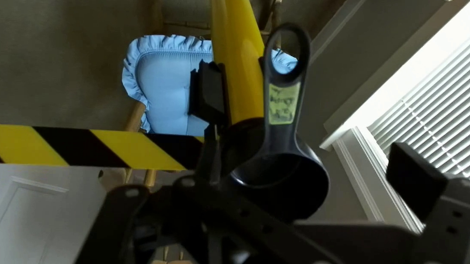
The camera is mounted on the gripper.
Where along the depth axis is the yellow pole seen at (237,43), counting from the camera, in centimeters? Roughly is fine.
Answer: The z-distance from the camera to the yellow pole seen at (237,43) is 32 centimeters.
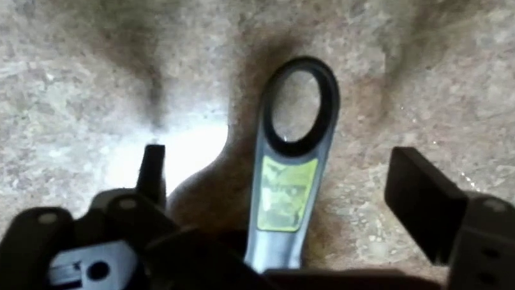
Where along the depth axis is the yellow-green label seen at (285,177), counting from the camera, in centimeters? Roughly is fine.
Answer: The z-distance from the camera to the yellow-green label seen at (285,177) is 14 centimeters.
